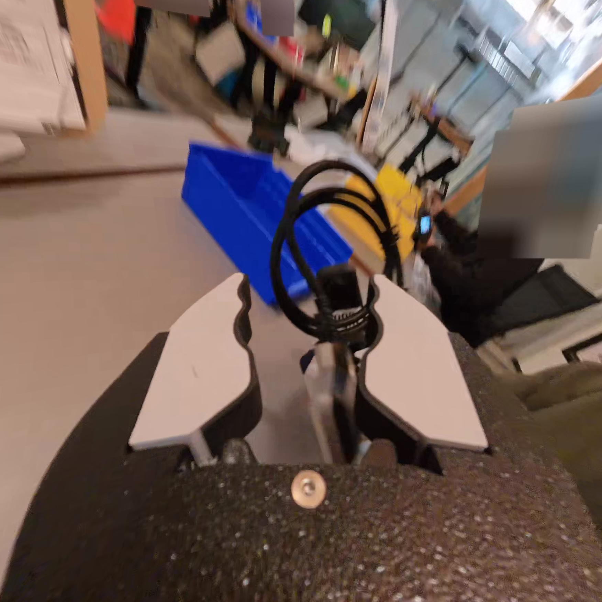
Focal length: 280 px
Prompt: Quick one: depth of point (492, 25)?
a: 2.0 meters b: 6.2 meters c: 2.9 meters d: 4.2 meters
Response: d

Prompt: Quick one: depth of point (232, 151)?
a: 0.5 meters b: 0.3 meters c: 0.8 meters
Response: a

Prompt: Quick one: depth of point (112, 138)?
a: 0.2 meters b: 0.5 meters
Response: b

Prompt: Quick one: depth of point (456, 22)?
a: 7.3 meters b: 4.5 meters
Response: b

Prompt: Quick one: depth of point (267, 69)?
a: 1.9 meters b: 3.3 meters c: 5.9 meters
Response: b

Prompt: Quick one: depth of point (184, 49)?
a: 6.5 meters b: 0.9 meters c: 3.3 meters d: 1.7 meters
Response: c

Prompt: Give the depth of point (309, 153) relative to the camera.
a: 0.6 meters b: 1.1 meters
Response: b

Prompt: how far point (112, 138) from point (309, 153)
a: 0.5 meters b: 0.8 meters
Response: b

